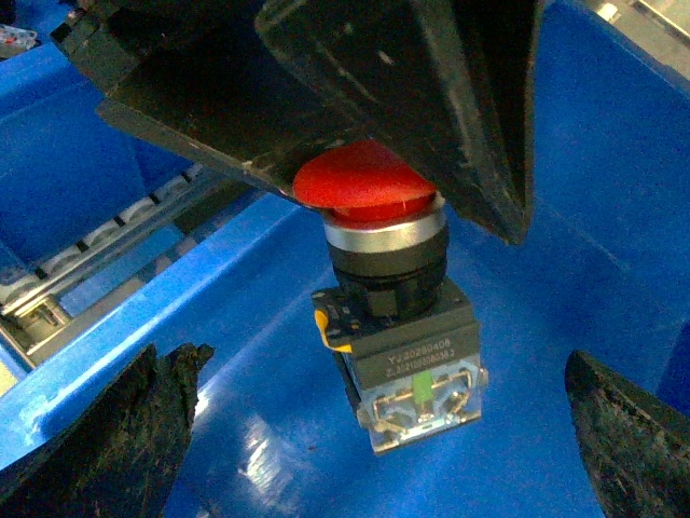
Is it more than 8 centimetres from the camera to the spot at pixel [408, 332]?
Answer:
Yes
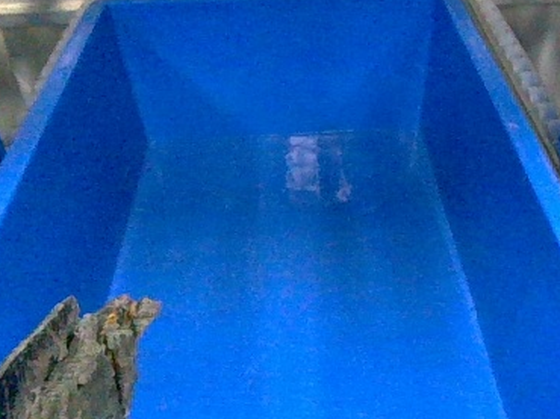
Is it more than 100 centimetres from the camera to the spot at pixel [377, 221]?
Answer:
No
